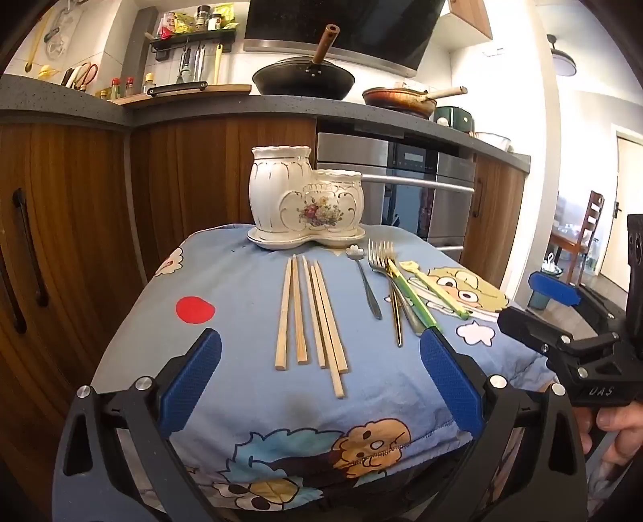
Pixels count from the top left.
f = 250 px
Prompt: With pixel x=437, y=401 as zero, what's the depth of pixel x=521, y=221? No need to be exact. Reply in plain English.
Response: 760 millimetres.

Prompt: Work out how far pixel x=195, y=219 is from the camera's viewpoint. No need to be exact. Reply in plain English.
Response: Maybe 546 millimetres.

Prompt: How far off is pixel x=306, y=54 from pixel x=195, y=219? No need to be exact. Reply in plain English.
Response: 975 millimetres

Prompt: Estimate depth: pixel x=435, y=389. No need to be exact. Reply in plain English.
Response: About 143 millimetres.

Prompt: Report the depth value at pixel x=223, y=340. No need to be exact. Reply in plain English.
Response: Depth: 181 millimetres.

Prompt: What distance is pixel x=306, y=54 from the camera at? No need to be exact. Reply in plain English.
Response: Approximately 864 millimetres.

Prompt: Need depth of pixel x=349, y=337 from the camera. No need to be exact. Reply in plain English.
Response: Maybe 195 millimetres.

